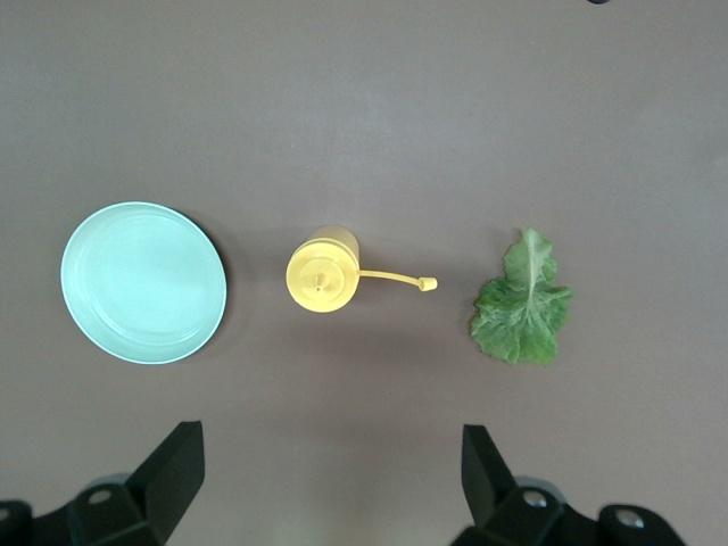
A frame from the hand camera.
Say which is more distant from the camera: the point at (528, 134) or the point at (240, 507). point at (240, 507)
distance camera the point at (403, 406)
Measure in cm. 57.5
how far is the point at (528, 134) from the point at (545, 48) in real life
Measure in cm. 9.5
Not the pixel distance, the real one: how far is the point at (240, 507) from the point at (379, 125) (cm)? 54.1
Let me know the depth of the point at (379, 125). Measure in cm. 50.8
